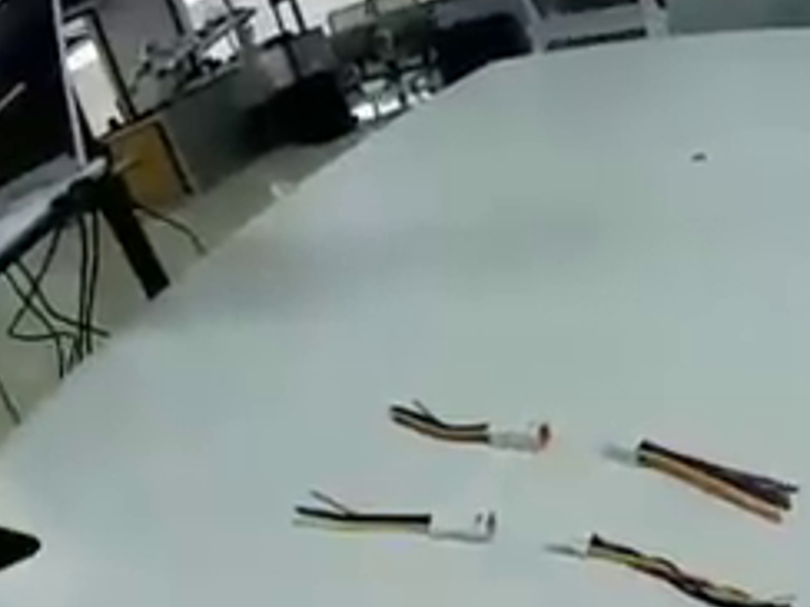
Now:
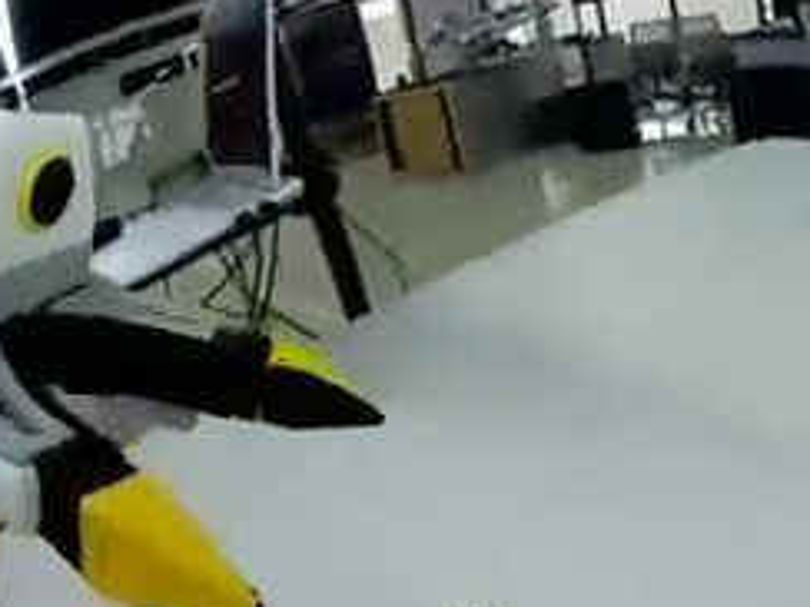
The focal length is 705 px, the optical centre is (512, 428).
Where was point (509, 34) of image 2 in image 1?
[211, 51]
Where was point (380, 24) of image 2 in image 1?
[84, 73]
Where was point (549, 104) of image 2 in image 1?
[262, 110]
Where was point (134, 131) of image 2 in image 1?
out of view
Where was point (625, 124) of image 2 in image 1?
[339, 111]
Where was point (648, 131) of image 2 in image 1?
[362, 112]
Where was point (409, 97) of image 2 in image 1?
[126, 136]
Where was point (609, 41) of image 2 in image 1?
[310, 35]
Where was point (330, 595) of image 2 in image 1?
[255, 452]
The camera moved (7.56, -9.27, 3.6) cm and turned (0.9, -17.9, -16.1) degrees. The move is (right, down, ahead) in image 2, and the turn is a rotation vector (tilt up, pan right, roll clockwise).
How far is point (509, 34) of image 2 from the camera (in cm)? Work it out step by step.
In image 1: (211, 51)
Lens distortion: too large to triangulate
Depth by eye ≈ 505.2 cm
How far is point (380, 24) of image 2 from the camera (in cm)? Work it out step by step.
In image 1: (84, 73)
Lens distortion: too large to triangulate
Depth by eye ≈ 542.0 cm
